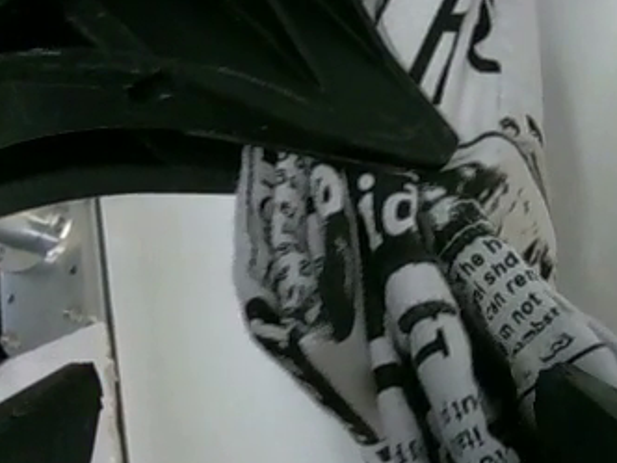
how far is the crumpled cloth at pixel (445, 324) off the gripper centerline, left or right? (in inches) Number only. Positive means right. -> +1.0
